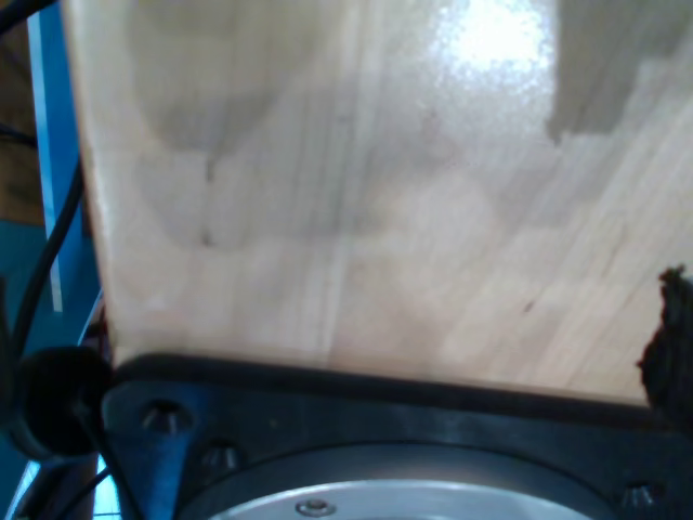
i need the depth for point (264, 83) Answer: 10 cm
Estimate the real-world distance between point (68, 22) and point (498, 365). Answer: 10 cm
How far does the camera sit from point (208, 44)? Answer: 10 cm
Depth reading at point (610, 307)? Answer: 13 cm
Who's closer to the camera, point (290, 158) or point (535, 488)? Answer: point (290, 158)
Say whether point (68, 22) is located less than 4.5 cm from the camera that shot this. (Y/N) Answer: N
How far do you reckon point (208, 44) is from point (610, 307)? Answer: 9 cm
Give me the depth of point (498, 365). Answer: 14 cm
